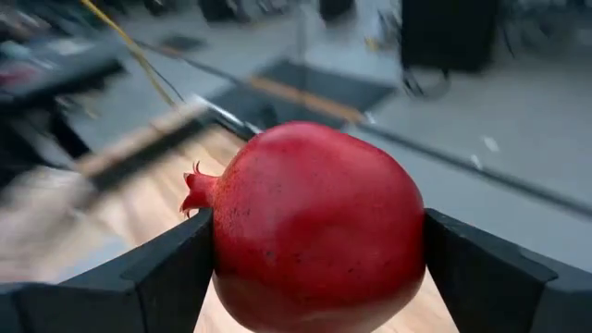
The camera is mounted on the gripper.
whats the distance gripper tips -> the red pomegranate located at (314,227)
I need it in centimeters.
2.7

